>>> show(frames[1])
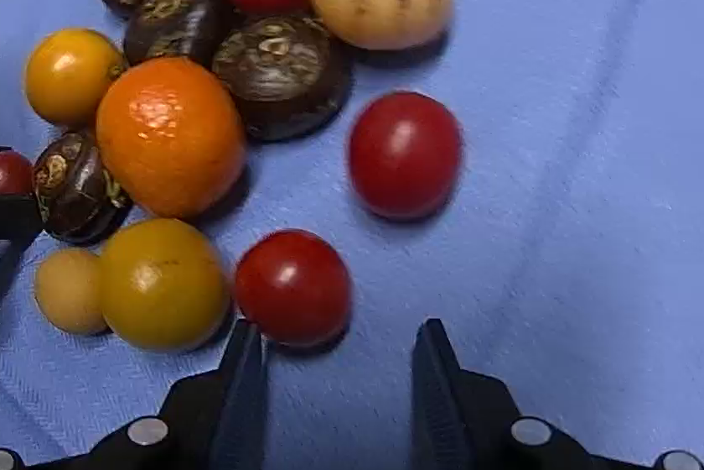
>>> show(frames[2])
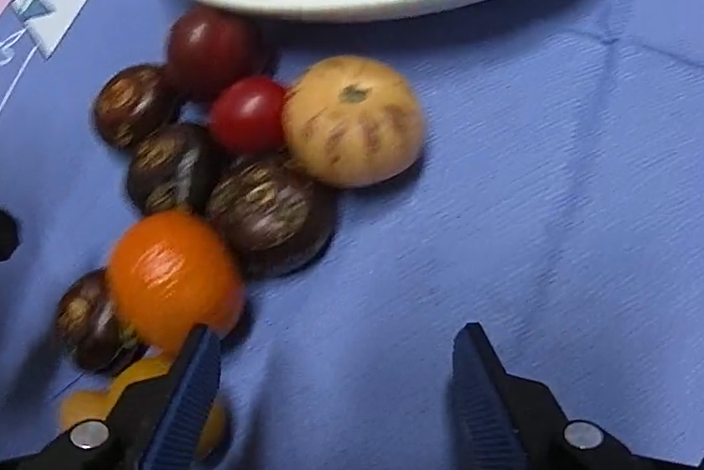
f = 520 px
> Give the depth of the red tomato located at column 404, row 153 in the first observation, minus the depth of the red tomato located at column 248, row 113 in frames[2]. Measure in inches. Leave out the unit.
-1.9
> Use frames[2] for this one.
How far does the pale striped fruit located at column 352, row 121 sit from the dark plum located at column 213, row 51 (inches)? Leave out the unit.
2.6
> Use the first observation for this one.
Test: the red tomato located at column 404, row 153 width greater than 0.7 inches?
Yes.
